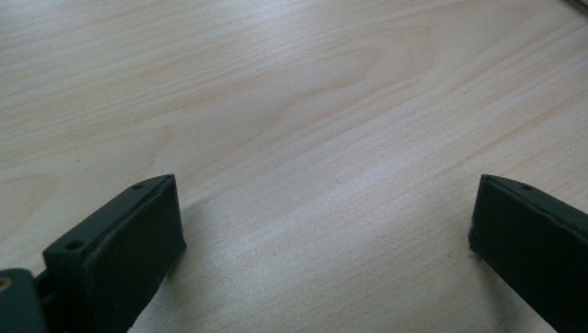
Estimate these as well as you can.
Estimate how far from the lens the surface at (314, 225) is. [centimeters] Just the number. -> 10.6
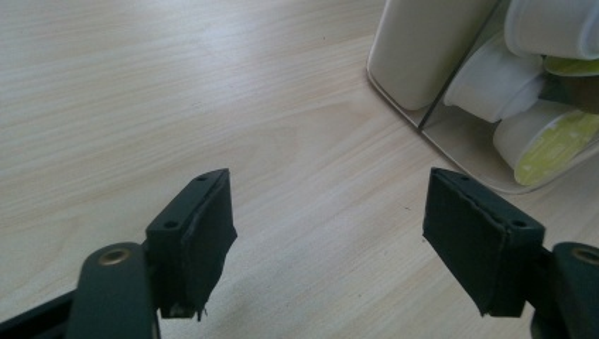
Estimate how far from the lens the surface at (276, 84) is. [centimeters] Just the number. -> 22.3
